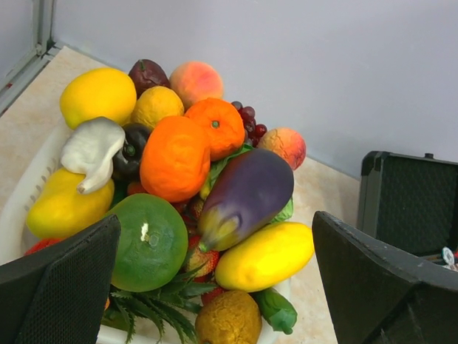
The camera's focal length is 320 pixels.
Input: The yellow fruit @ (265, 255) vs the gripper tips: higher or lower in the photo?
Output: Lower
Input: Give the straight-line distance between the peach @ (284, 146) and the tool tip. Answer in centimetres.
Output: Approx. 28.1 cm
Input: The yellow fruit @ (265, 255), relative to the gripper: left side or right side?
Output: Right
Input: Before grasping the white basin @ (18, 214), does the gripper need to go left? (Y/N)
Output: Y
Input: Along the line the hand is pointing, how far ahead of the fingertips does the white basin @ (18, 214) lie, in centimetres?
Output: Approx. 6.5 cm
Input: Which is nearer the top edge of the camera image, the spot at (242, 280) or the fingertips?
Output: The fingertips
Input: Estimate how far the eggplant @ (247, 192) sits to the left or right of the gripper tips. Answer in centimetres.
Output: 2.6 cm right
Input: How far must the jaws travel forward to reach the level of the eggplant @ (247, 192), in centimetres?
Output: Approx. 9.7 cm
